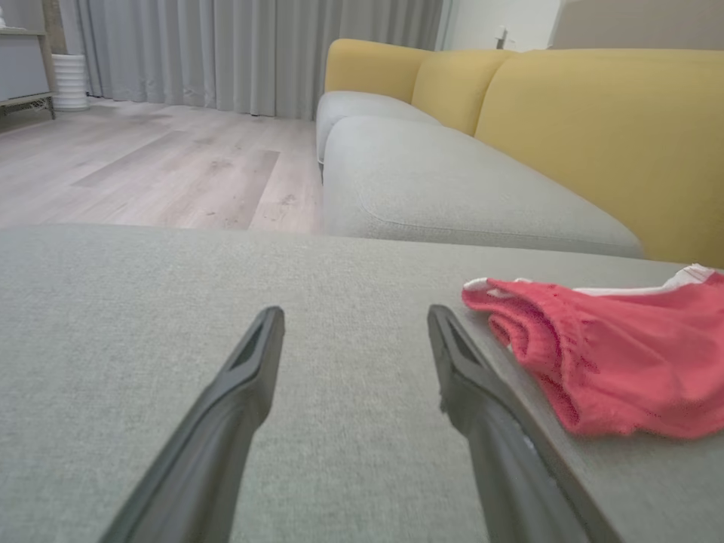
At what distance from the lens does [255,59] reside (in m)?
3.186

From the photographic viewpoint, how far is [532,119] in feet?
3.871

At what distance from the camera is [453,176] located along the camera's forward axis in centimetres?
75.9

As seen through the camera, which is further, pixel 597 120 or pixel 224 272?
pixel 597 120

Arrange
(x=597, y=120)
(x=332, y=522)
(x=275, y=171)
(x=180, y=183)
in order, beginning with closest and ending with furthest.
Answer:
(x=332, y=522)
(x=597, y=120)
(x=180, y=183)
(x=275, y=171)

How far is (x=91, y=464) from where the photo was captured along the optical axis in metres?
0.155

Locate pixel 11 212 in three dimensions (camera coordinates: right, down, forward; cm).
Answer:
(-115.7, -19.8, 115.7)

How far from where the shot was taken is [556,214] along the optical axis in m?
0.684

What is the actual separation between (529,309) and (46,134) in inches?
105.55

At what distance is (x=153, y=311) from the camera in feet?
0.817

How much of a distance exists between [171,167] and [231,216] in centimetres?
66.4

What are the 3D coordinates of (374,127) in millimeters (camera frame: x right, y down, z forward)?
(39, -461, 1198)

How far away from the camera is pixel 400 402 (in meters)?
0.206

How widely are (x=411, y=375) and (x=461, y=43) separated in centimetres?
309.0

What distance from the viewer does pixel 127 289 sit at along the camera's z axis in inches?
10.59

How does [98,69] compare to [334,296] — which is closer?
[334,296]

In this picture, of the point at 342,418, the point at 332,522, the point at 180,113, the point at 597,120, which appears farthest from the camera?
the point at 180,113

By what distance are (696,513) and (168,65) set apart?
3993 millimetres

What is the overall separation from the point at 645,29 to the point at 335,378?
5.158ft

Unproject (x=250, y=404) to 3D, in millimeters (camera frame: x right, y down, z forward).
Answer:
(-23, 28, 75)

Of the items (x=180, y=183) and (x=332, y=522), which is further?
(x=180, y=183)

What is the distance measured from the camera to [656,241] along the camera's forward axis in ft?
2.351

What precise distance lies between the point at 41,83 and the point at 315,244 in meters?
2.822
